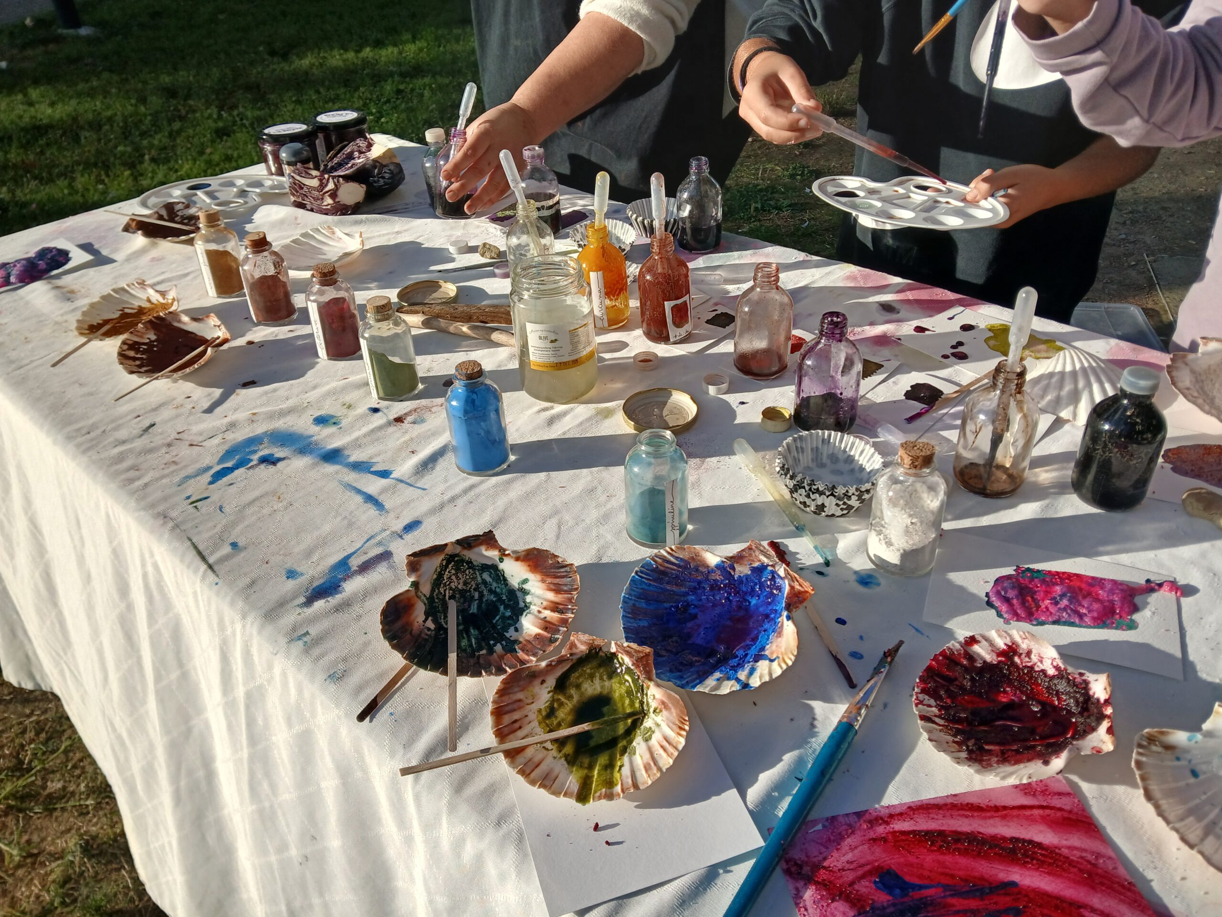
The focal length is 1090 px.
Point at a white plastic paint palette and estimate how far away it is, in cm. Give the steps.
Location: (908, 202)
Opposite edges: (810, 187), (1008, 214)
Size in the image = sqrt((1008 - 810)^2 + (214 - 187)^2) = 200 px
Actual size: about 18.4 cm
Distance from the camera = focal length * actual size / size in the image = 1090 * 18.4 / 200 = 100.3 cm
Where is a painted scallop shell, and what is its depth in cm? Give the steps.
Location: (588, 701)
Opposite edges: (492, 713), (686, 728)
Size in the image = sqrt((686 - 492)^2 + (728 - 713)^2) = 195 px
Actual size: about 10.6 cm
Distance from the camera = focal length * actual size / size in the image = 1090 * 10.6 / 195 = 59.3 cm
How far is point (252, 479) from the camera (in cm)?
79.9
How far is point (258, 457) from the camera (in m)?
0.823
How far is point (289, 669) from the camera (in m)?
0.651
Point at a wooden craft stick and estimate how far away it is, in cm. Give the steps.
Location: (518, 745)
Opposite edges: (398, 774), (638, 713)
Size in the image = sqrt((638 - 398)^2 + (774 - 713)^2) = 248 px
Actual size: about 13.2 cm
Distance from the camera = focal length * actual size / size in the image = 1090 * 13.2 / 248 = 58.0 cm
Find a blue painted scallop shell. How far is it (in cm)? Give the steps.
Location: (484, 605)
Opposite edges: (382, 620), (577, 591)
Size in the image = sqrt((577 - 382)^2 + (620 - 591)^2) = 197 px
Actual size: about 12.2 cm
Distance from the camera = focal length * actual size / size in the image = 1090 * 12.2 / 197 = 67.5 cm
